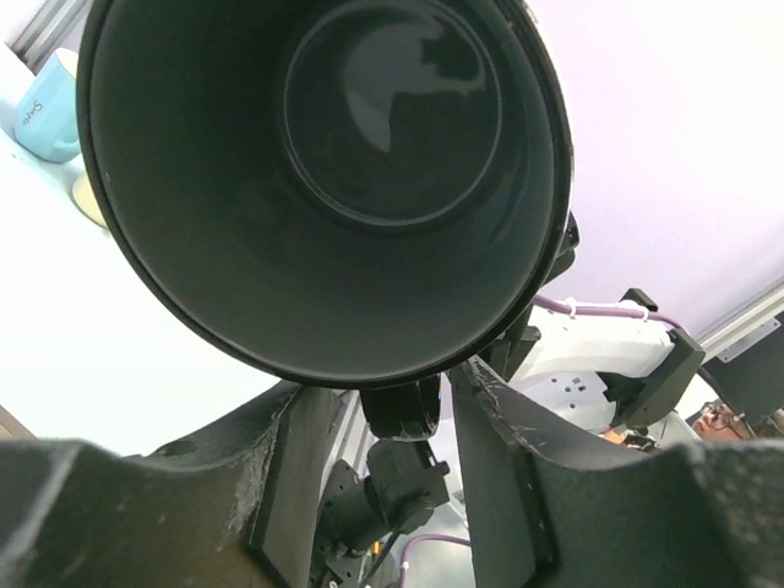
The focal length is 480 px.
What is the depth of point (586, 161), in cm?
72.2
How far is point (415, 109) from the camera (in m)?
0.123
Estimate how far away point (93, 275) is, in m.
0.506
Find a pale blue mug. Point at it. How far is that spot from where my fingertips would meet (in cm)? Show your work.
Where the fingertips would meet: at (390, 354), depth ≈ 14.9 cm
Pale blue mug: at (44, 125), depth ≈ 53.8 cm
Forward = object depth - fingertip depth = 53.8 - 14.9 = 38.9 cm
Right of the fingertips ≈ -39.7 cm
Down from the fingertips ≈ -21.3 cm
Distance = √(forward² + right² + down²) = √(38.9² + (-39.7)² + (-21.3)²) = 59.5 cm
